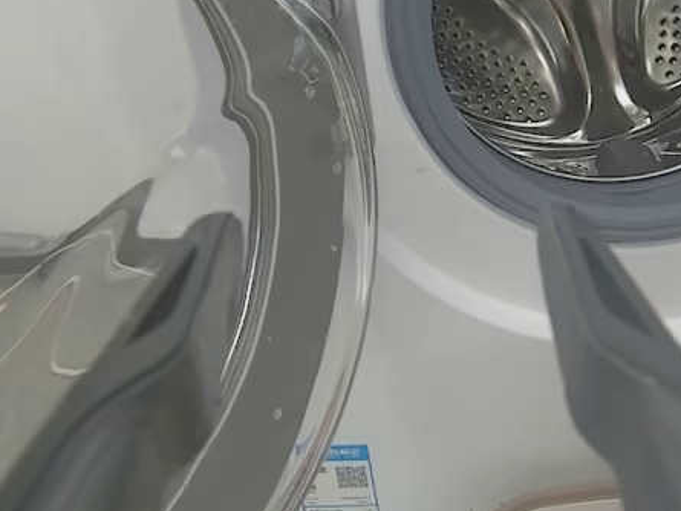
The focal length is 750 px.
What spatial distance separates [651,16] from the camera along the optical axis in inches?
31.26

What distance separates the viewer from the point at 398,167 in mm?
532

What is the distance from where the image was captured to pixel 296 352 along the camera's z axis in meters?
0.39

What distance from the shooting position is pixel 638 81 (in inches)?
32.73

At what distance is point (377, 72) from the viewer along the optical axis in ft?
1.64

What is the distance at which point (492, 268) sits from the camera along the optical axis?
563mm

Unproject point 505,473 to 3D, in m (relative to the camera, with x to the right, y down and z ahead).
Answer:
(0.140, 0.184, 0.646)

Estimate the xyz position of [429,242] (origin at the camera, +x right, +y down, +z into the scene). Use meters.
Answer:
(0.066, -0.010, 0.560)

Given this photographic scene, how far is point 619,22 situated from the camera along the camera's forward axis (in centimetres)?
80.7

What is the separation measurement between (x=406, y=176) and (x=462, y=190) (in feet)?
0.14

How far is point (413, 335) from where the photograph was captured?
584mm

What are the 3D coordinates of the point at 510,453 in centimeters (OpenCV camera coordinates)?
(14.1, 16.5, 63.4)

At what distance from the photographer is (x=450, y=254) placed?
56.2 cm
